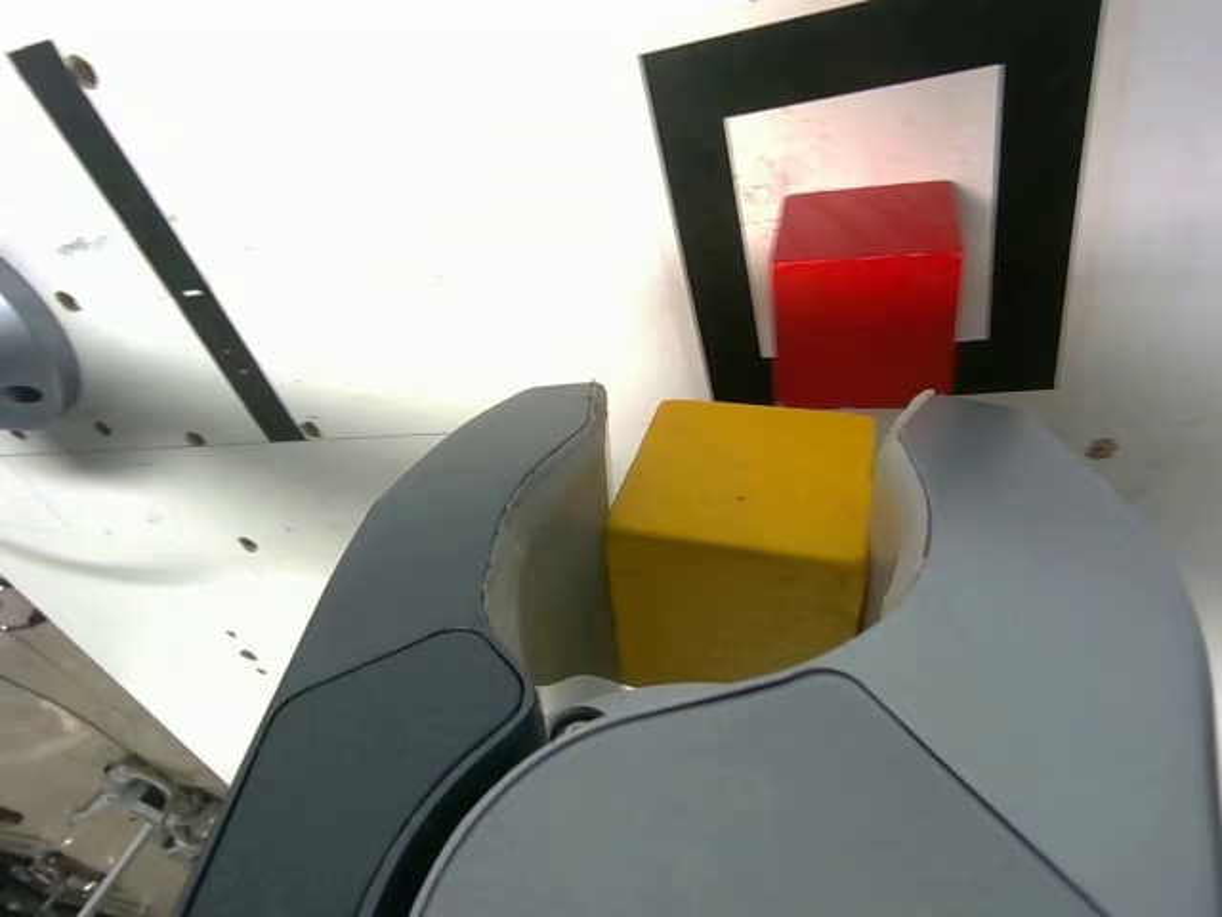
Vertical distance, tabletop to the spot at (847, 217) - 0.018 m
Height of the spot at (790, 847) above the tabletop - 0.172 m
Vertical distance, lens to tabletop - 0.195 m
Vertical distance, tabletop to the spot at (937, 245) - 0.037 m
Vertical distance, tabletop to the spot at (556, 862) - 0.176 m
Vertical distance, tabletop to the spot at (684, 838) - 0.173 m
